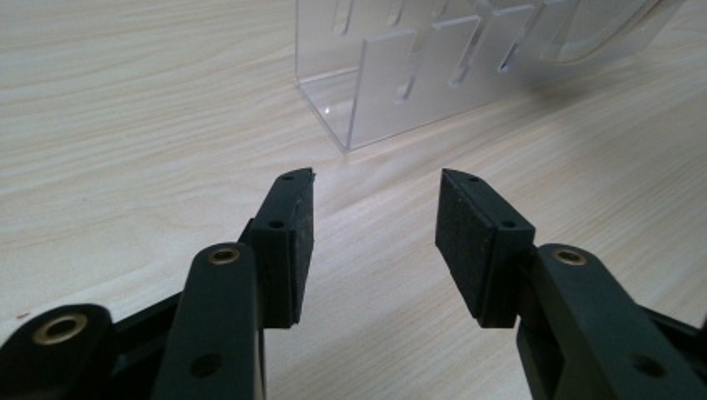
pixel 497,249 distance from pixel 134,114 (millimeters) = 199
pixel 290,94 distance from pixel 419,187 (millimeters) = 98
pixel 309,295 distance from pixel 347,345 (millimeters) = 26
